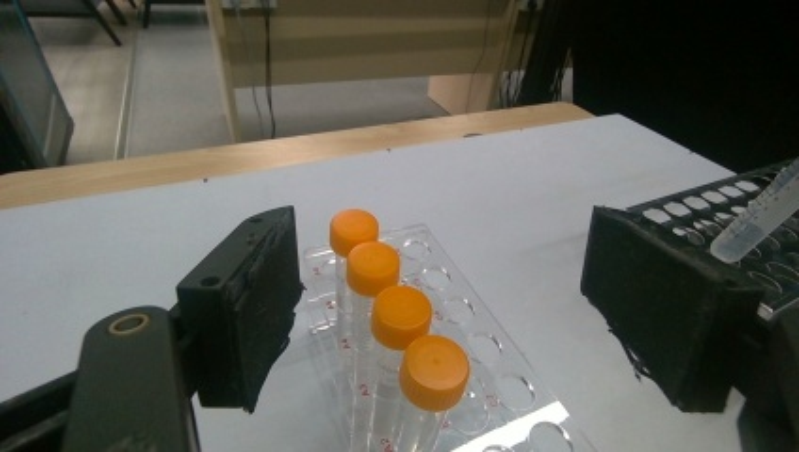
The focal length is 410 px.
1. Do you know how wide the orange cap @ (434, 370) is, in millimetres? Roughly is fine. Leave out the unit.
20
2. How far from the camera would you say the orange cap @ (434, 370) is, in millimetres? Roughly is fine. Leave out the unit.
123
